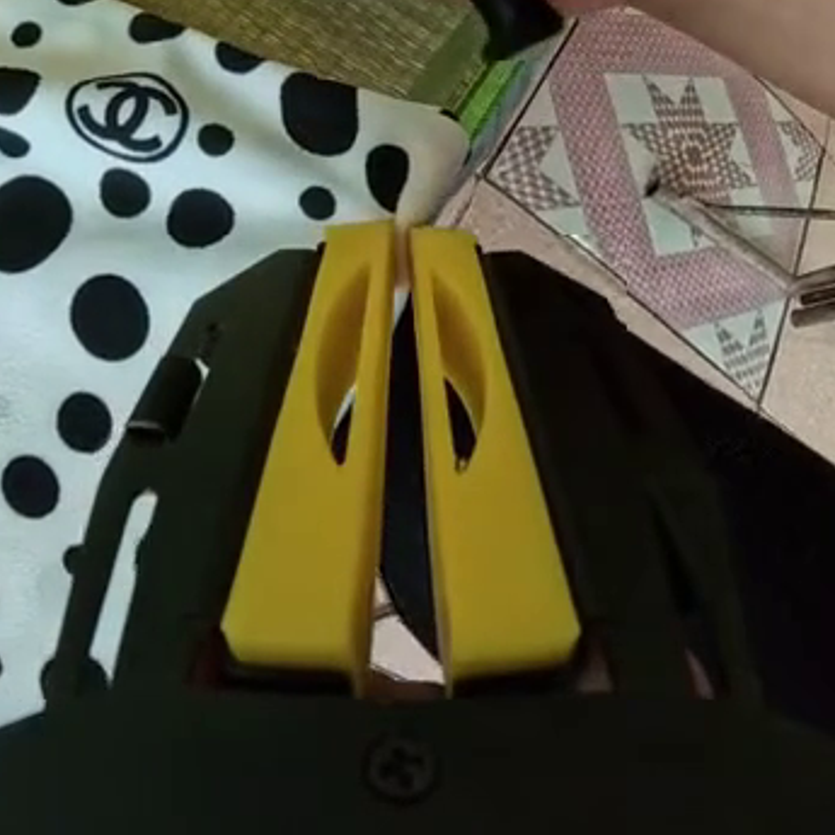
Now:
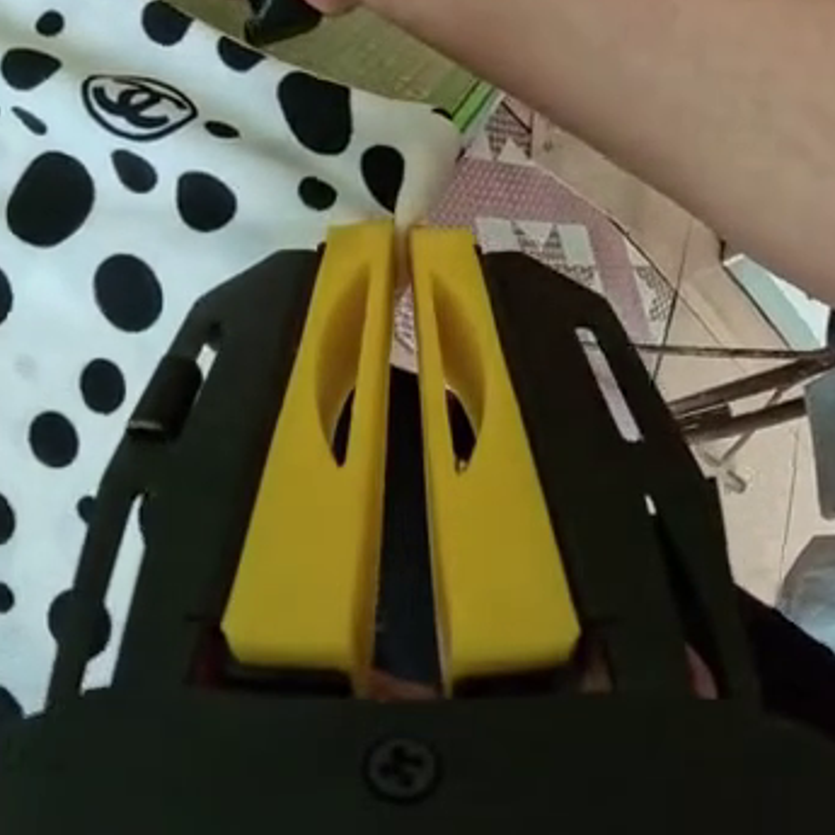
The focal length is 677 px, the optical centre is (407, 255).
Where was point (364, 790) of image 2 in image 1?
on the gripper
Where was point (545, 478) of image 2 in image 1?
on the gripper
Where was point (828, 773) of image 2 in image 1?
on the gripper
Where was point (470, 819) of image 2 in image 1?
on the gripper
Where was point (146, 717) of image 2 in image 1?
on the gripper
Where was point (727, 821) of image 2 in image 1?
on the gripper
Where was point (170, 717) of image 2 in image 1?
on the gripper
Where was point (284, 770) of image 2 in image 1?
on the gripper
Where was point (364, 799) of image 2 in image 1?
on the gripper
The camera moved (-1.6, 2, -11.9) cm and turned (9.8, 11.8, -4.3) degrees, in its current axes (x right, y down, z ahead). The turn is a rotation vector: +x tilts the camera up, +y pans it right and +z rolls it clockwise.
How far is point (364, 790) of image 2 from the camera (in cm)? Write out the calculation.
In image 1: it moves with the camera, so can't triangulate
Estimated depth ~ 4.5 cm
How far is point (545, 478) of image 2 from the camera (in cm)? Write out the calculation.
In image 1: it moves with the camera, so can't triangulate
Estimated depth ~ 7.8 cm
